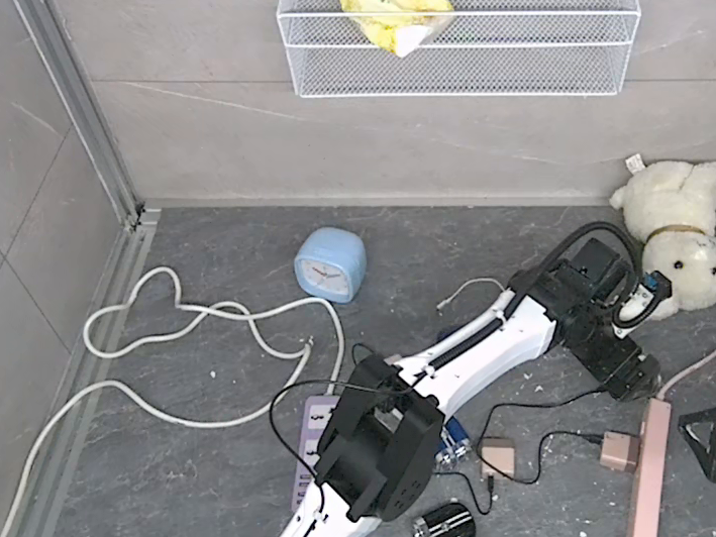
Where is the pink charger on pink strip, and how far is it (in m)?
(615, 455), 0.926 m
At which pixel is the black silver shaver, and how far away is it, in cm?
(447, 530), 85.5 cm
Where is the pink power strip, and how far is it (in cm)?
(654, 485), 88.5 cm
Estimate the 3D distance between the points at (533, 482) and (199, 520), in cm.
41.3
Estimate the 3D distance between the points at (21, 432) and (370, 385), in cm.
61.6
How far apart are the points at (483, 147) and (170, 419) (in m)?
0.61
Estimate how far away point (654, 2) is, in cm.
98.9
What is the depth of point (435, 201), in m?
1.25
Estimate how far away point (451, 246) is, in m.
1.17
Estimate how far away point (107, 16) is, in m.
1.01
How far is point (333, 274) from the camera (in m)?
1.07
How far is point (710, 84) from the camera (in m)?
1.09
